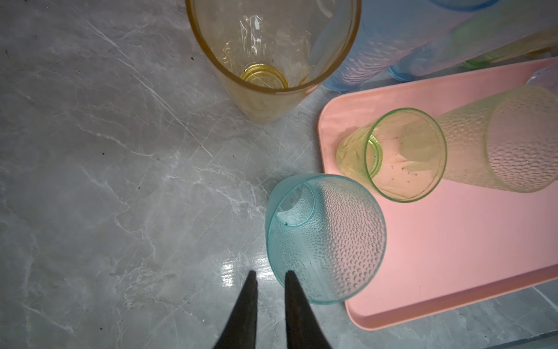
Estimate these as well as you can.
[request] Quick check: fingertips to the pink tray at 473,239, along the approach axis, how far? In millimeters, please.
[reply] Roughly 130 millimeters.
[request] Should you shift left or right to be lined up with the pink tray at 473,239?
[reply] Confirmed: right.
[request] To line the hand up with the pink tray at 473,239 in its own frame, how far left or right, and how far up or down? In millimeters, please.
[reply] It's 266 millimeters right and 104 millimeters down in the gripper's frame.
